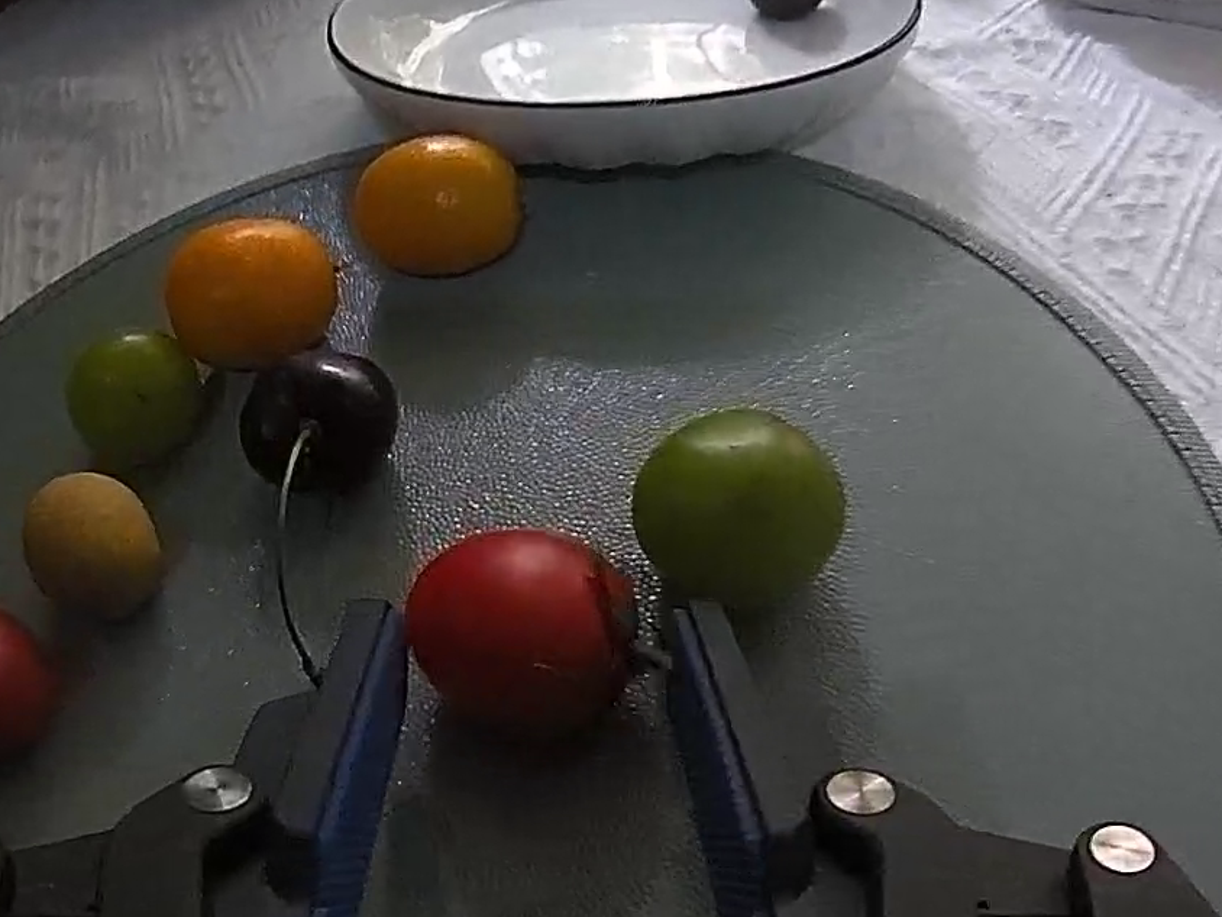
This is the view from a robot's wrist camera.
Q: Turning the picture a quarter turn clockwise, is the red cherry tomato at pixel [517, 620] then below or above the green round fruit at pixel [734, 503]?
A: above
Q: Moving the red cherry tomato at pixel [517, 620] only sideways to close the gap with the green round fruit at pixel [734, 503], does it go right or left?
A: right
